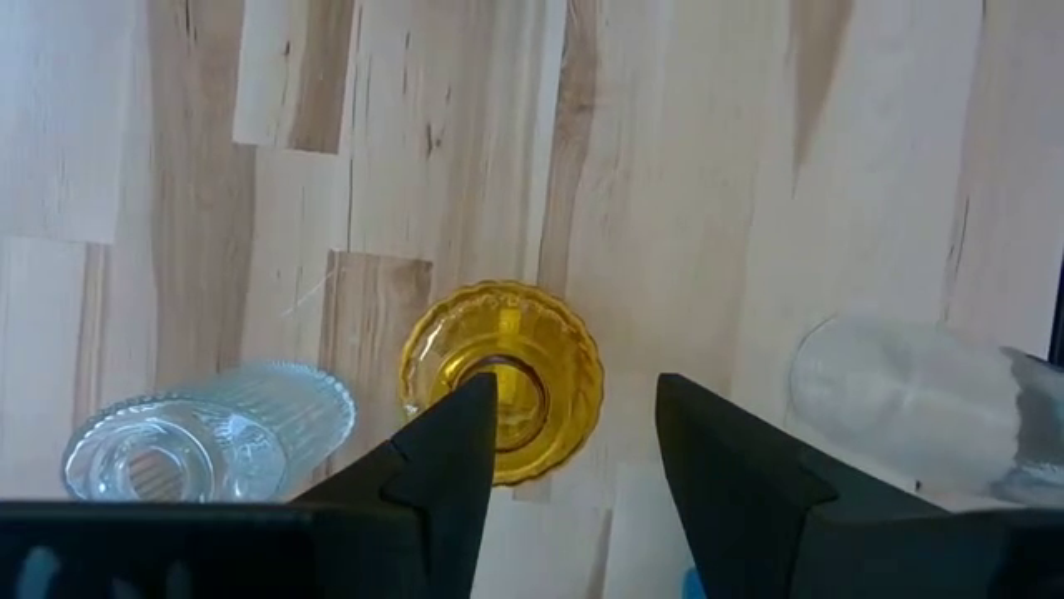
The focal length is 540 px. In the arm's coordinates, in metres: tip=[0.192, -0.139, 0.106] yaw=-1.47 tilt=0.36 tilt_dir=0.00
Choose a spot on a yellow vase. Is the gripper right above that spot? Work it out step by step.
Yellow vase: at (501, 330)
Spot straight below the gripper: (570, 378)
Offset right in the image ≈ -0.019 m
Offset up in the image ≈ 0.013 m
Image right, in the arm's axes = (cos(yaw), sin(yaw)) = (cos(-1.47), sin(-1.47)) = (0.101, -0.995)
Image up, in the arm's axes = (-sin(yaw), cos(yaw)) = (0.995, 0.101)
Move = offset right * image right + offset up * image up = -0.019 * (0.101, -0.995) + 0.013 * (0.995, 0.101) = (0.011, 0.020) m
Goal = tip + move = (0.192, -0.139) + (0.011, 0.020) = (0.203, -0.119) m
Distance to move = sqrt(0.011^2 + 0.020^2) = 0.023 m
Lined up (within 0.02 m)? 0.023 >= 0.02, so no
